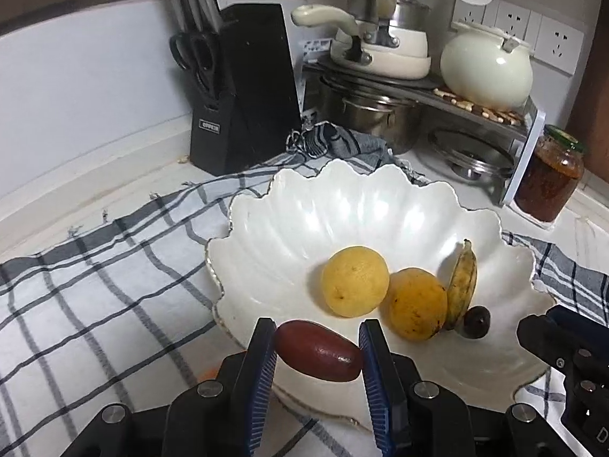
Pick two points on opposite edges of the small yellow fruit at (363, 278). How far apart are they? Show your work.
Real size: about 5.4 cm
Endpoints: (321, 291), (388, 271)
Apparent size = sqrt((388 - 321)^2 + (291 - 271)^2) = 70 px
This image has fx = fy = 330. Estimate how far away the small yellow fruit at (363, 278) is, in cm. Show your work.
Depth = focal length * real size / apparent size = 330 * 5.4 / 70 = 25.5 cm
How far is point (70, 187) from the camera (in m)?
0.330
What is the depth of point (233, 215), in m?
0.267
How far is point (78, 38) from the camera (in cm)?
25.0
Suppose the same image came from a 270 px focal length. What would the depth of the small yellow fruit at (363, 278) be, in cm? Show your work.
Depth = focal length * real size / apparent size = 270 * 5.4 / 70 = 20.8 cm
